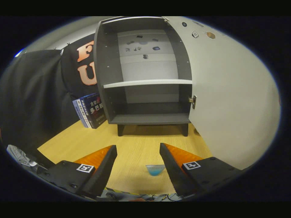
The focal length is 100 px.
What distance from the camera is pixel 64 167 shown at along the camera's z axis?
0.052 meters

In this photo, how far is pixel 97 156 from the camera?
9.9 centimetres

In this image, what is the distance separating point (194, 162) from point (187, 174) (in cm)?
1.8

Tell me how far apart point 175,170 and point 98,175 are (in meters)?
0.073

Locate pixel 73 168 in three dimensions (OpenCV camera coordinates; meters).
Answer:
(-0.064, 0.057, 0.057)

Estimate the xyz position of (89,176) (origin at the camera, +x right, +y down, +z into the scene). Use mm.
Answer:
(-45, 59, 57)

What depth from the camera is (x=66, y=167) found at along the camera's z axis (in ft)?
0.175

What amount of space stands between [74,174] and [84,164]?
28 mm

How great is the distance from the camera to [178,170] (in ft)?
0.248

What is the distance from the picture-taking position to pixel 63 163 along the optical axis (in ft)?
0.188

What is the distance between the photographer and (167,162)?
0.353 feet

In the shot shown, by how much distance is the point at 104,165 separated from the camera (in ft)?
0.267

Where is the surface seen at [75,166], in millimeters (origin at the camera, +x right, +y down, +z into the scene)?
(-65, 57, 61)

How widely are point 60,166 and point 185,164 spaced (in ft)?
0.410

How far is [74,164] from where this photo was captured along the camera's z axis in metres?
0.064

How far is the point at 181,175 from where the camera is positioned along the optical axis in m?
0.067
